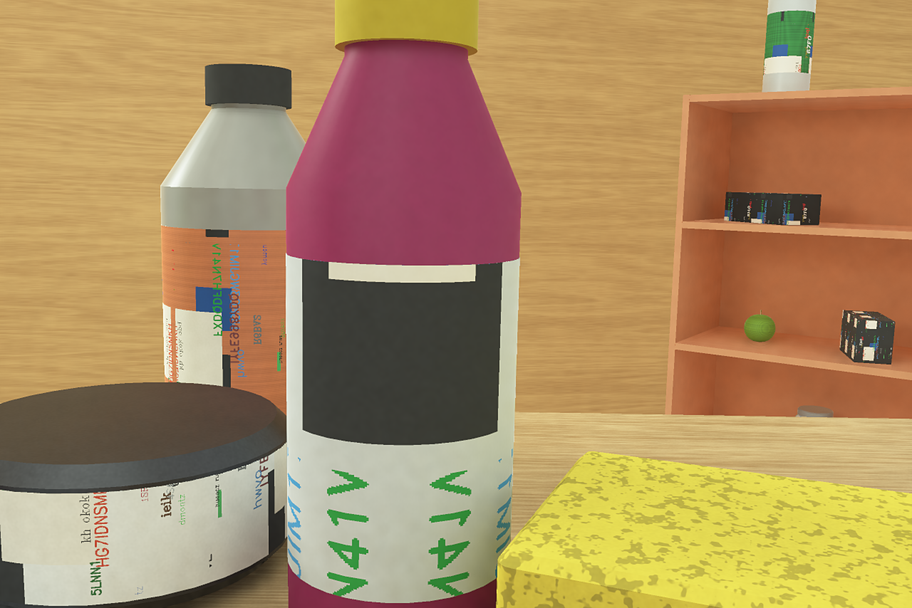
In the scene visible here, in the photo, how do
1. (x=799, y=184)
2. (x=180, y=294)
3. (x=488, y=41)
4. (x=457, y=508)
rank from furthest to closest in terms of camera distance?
(x=488, y=41) → (x=799, y=184) → (x=180, y=294) → (x=457, y=508)

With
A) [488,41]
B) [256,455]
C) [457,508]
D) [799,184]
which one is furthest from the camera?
[488,41]

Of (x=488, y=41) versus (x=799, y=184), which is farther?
(x=488, y=41)

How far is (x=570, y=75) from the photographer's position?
2576 mm

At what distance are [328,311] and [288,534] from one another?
54mm

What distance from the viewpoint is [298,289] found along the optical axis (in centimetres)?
17.6

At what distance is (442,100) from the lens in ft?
0.559

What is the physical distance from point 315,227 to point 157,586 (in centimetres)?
8.9

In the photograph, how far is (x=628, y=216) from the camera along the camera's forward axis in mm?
2672

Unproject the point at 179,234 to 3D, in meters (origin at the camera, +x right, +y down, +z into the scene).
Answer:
(-0.093, -0.023, 0.293)

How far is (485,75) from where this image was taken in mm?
2531

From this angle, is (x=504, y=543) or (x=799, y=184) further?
(x=799, y=184)

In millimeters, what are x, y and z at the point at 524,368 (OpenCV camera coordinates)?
(211, 198, 2679)

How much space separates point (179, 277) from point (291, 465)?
5.20 inches

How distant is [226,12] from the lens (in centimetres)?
237.7

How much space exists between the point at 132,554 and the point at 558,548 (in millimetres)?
96

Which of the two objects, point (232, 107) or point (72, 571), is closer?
point (72, 571)

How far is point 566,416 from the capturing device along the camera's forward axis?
37.4 cm

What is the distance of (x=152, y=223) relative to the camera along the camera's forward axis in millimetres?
2419

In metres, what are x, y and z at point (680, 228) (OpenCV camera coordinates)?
(0.462, -0.155, 1.793)

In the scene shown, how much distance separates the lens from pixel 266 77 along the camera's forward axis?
0.979 feet

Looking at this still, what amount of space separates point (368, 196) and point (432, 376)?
37mm

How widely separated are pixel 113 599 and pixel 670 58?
2.665 meters
